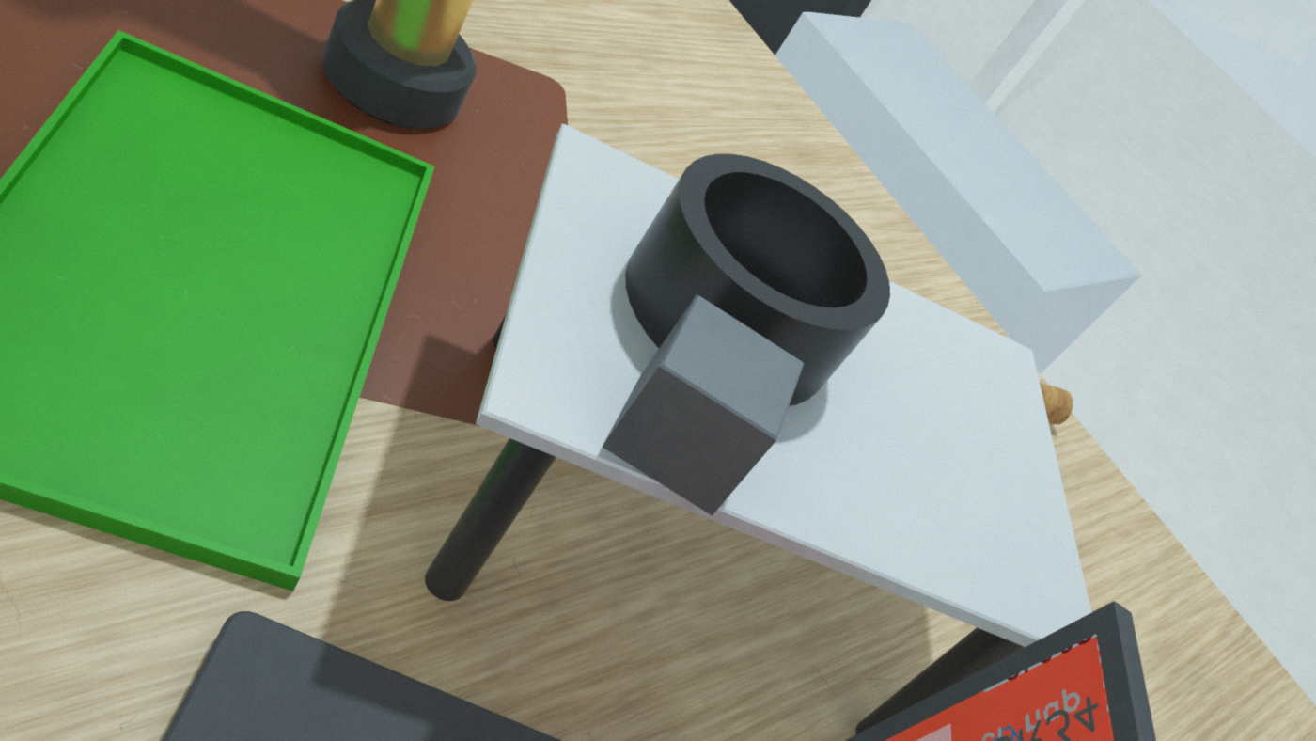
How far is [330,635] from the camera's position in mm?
464

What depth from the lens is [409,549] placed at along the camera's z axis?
1.662 ft

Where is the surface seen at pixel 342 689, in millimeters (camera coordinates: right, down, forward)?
(-116, 117, 438)

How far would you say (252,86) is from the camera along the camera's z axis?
0.658 meters

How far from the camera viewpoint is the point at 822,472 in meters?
0.470

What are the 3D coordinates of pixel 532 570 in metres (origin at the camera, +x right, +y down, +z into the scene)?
(-0.056, 0.089, 0.530)

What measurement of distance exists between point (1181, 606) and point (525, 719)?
1.528 ft

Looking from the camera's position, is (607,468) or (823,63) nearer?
(607,468)

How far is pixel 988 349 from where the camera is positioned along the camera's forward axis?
1.950 ft

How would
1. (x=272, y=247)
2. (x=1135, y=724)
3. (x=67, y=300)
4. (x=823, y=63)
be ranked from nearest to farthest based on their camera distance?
1. (x=1135, y=724)
2. (x=67, y=300)
3. (x=272, y=247)
4. (x=823, y=63)

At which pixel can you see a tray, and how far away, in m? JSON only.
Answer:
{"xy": [192, 308], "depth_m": 0.532}

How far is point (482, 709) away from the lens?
0.459 m

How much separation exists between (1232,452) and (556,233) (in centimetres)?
238.9

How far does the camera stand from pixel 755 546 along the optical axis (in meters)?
0.605

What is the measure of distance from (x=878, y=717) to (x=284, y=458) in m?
0.288

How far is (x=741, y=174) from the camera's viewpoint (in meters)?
0.498

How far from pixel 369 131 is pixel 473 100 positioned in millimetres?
90

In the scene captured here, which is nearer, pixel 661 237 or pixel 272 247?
pixel 661 237
